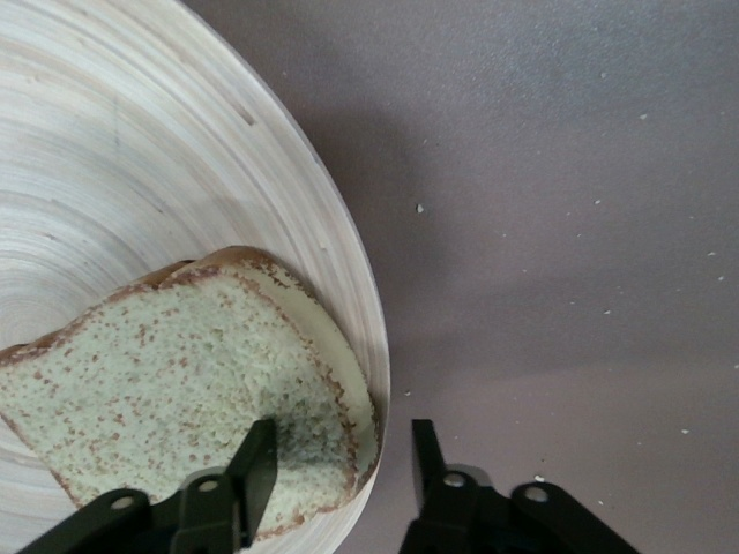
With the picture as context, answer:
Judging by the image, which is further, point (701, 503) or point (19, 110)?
point (701, 503)

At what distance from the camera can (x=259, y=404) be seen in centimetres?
16.7

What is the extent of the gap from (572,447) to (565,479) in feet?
0.068

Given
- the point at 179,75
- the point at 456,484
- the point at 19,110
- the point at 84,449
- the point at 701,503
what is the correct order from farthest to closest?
the point at 701,503
the point at 84,449
the point at 19,110
the point at 179,75
the point at 456,484

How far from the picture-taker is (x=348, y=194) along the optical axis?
180 millimetres

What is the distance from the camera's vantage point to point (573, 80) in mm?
163

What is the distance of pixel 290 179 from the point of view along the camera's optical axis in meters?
0.149

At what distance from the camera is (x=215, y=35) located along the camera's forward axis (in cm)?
13.1

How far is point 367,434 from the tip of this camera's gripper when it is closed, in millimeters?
13

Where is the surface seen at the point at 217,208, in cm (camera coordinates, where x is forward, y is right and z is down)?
(17.0, -5.9, -2.7)

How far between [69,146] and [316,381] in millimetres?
130

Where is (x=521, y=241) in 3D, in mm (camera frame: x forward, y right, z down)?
(185, 62, -15)

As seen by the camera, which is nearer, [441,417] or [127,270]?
[127,270]

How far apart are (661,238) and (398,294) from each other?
111 millimetres

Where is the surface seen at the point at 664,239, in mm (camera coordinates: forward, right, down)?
(184, 121, -16)

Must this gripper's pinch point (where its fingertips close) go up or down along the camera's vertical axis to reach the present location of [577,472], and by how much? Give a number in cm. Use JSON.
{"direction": "down", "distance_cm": 4.0}

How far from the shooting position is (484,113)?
168 mm

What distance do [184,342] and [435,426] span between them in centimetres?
12.4

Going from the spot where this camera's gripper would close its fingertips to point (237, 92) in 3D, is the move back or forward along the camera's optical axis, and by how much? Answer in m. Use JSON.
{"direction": "back", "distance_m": 0.026}

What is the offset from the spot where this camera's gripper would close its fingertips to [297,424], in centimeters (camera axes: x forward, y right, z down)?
(0.4, -1.7, -0.5)

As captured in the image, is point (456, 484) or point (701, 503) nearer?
point (456, 484)

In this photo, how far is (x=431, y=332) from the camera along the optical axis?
0.659 ft

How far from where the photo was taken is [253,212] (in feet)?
0.534

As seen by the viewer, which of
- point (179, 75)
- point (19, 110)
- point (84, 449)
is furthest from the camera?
point (84, 449)

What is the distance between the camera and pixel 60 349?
176mm

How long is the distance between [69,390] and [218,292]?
0.083 metres

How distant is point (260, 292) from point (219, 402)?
4.9cm
